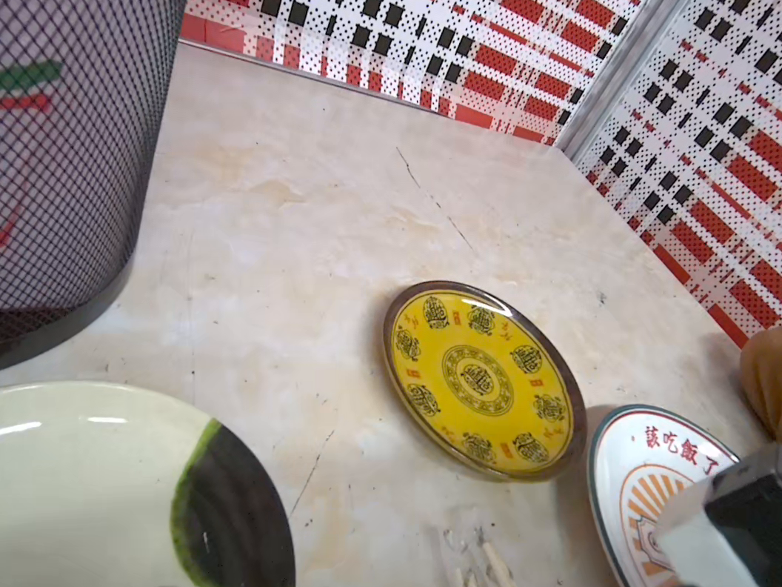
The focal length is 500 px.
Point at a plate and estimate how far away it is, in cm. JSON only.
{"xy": [486, 386], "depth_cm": 33.5}
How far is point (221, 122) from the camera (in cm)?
40.4
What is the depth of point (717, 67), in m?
0.669
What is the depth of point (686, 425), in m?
0.382
